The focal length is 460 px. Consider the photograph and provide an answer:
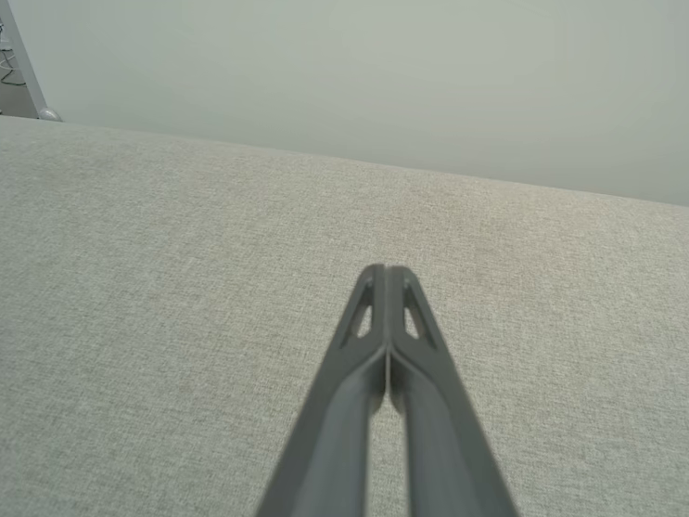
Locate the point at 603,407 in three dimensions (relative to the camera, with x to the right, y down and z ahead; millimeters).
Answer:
(141, 81, 243)

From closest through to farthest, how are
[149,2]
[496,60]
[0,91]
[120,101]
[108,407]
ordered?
[108,407] → [496,60] → [149,2] → [120,101] → [0,91]

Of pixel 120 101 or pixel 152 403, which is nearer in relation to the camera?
pixel 152 403

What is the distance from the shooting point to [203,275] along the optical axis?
0.31m

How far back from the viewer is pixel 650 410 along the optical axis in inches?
9.50

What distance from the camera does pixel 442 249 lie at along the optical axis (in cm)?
34.0

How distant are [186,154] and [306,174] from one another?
0.12 m

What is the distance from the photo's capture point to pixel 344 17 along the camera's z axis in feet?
1.86

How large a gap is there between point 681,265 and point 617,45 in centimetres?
31.0

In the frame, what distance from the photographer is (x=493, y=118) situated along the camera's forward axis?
0.60 m

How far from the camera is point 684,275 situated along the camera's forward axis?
0.33 meters

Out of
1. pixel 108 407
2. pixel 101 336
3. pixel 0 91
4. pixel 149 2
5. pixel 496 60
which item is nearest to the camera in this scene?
pixel 108 407

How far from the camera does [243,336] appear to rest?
0.27 metres

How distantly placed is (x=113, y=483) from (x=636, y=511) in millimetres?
239

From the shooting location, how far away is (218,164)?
433 millimetres

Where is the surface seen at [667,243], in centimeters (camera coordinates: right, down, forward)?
(27.1, -1.2, 36.4)

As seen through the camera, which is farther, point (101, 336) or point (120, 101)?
point (120, 101)

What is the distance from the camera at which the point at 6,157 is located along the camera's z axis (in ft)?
1.40

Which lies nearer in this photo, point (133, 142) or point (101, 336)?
point (101, 336)

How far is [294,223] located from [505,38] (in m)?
0.38

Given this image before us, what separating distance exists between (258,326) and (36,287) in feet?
0.48

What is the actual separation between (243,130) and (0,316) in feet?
1.65

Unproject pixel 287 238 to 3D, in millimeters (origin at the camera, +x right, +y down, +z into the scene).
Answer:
(-42, -15, 343)
